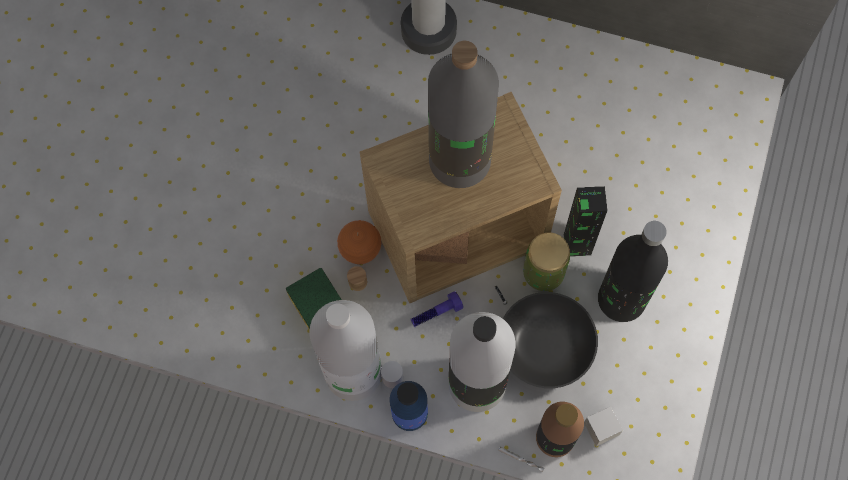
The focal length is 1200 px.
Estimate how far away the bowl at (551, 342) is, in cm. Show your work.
Real size ≈ 14.7 cm
Edge pixels: (545, 292), (558, 387)
Size in the image = √((558 - 545)² + (387 - 292)²) = 96 px
Depth = focal length × real size / size in the image = 1200 × 14.7 / 96 = 183.8 cm
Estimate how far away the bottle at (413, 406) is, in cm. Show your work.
Real size ≈ 5.3 cm
Edge pixels: (390, 406), (427, 406)
Size in the image = 427 - 390 = 37 px
Depth = focal length × real size / size in the image = 1200 × 5.3 / 37 = 171.9 cm
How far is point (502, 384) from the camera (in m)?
1.694
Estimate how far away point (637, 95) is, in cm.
198.7
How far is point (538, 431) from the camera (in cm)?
174.6
